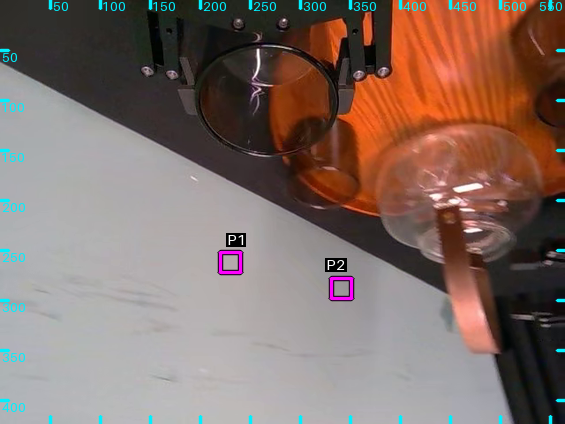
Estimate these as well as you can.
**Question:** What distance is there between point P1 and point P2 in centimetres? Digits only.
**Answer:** 20.3

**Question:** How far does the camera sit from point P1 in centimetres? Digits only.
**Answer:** 40.1

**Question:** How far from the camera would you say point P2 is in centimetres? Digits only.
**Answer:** 52.6

